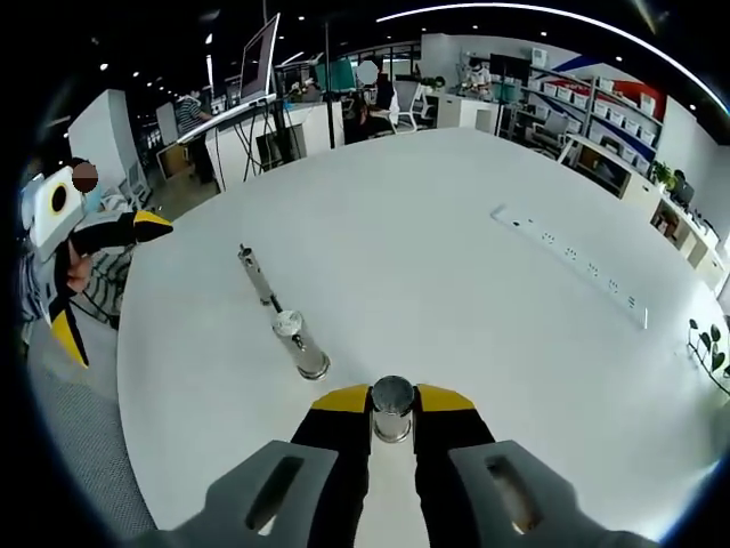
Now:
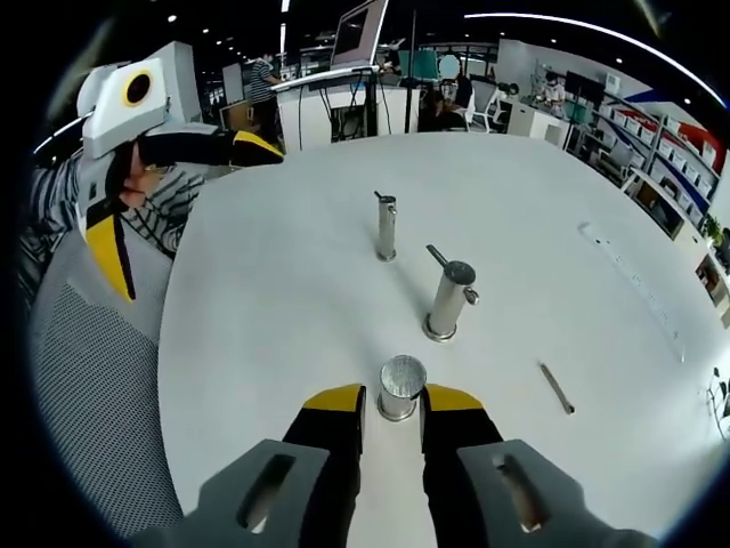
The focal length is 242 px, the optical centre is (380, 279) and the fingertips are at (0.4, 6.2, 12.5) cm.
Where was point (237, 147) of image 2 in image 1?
[137, 228]
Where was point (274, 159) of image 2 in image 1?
[167, 230]
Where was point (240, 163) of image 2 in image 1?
[144, 239]
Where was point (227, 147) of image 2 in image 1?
[131, 229]
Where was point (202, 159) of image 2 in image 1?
[116, 242]
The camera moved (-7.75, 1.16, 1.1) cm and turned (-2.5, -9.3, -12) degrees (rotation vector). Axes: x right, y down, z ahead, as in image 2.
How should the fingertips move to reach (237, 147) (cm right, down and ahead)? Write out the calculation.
Match in image 1: (137, 228)
Lens distortion: too large to triangulate
Estimated depth ≈ 14.4 cm
Right of the camera ≈ -11.1 cm
Down from the camera ≈ -10.3 cm
Offset = (right, down, depth) - fingertips = (-11.1, -10.3, 14.4) - (0.4, 6.2, 12.5) = (-11.5, -16.5, 1.9) cm
If I closed now, would that point be between the fingertips? no
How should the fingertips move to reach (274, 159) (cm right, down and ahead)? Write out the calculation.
Match in image 1: (167, 230)
Lens distortion: too large to triangulate
Estimated depth ≈ 16.5 cm
Right of the camera ≈ -8.6 cm
Down from the camera ≈ -9.7 cm
Offset = (right, down, depth) - fingertips = (-8.6, -9.7, 16.5) - (0.4, 6.2, 12.5) = (-9.0, -15.9, 4.0) cm
If I closed now, would that point be between the fingertips? no
